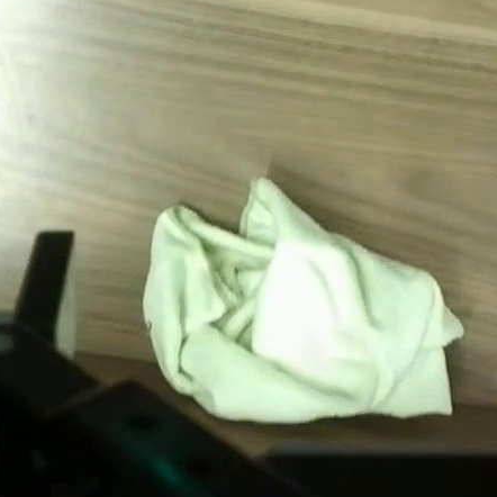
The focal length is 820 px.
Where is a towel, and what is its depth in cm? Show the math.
Pixel: (301, 325)
Opposite edges: (144, 300), (442, 300)
Size in the image = 442 − 144 = 298 px
Physical size ≈ 17.4 cm
Depth = focal length × physical size ÷ size in the image = 820 × 17.4 ÷ 298 = 47.9 cm
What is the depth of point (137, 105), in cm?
54.8
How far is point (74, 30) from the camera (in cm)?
54.9
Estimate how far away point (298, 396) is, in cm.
47.7
